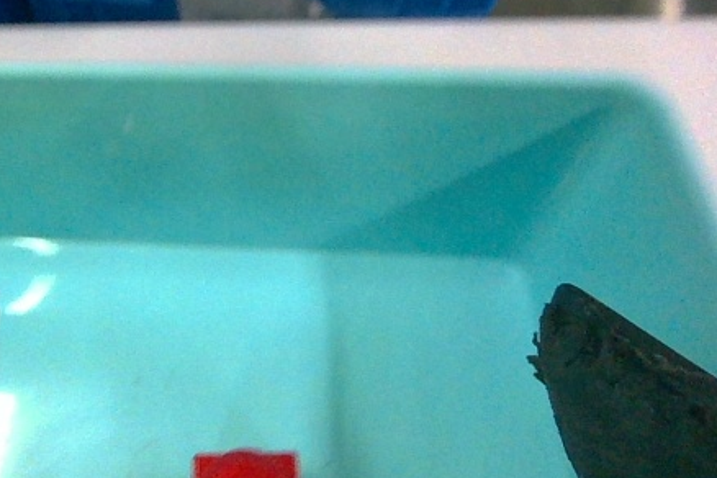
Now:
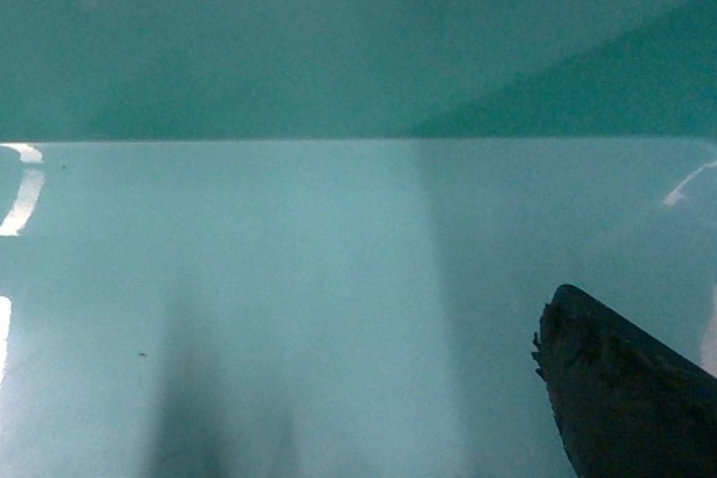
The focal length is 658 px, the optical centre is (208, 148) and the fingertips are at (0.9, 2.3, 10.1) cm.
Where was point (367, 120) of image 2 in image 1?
[289, 240]
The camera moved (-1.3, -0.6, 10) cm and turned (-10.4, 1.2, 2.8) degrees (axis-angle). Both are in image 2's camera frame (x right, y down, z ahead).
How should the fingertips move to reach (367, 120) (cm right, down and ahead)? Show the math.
Match in image 1: (289, 240)
Lens distortion: small
Without the rotation = (289, 240) rotated by (10.4, -1.2, -2.8) degrees = (276, 116)
Shift in x = 276 - 367 = -91 px
Pixels from centre = 276 - 208 = 68 px
Depth = (focal length * move right - pixels from centre * move ahead) / shift = (658 * (-1.3) - 68 * 10) / (-91) = (-855.4 - 680) / (-91) = -1535.4 / (-91) = 16.9 cm
Right of the camera = (x - centre x) * depth / focal length = (367 - 208) * 16.9 / 658 = 4.1 cm
Down from the camera = (y - centre y) * depth / focal length = (120 - 148) * 16.9 / 658 = -0.7 cm
From the fingertips = (right, down, depth) - fingertips = (4.1, -0.7, 16.9) - (0.9, 2.3, 10.1) = (3.2, -3.0, 6.8) cm
Between the fingers? no
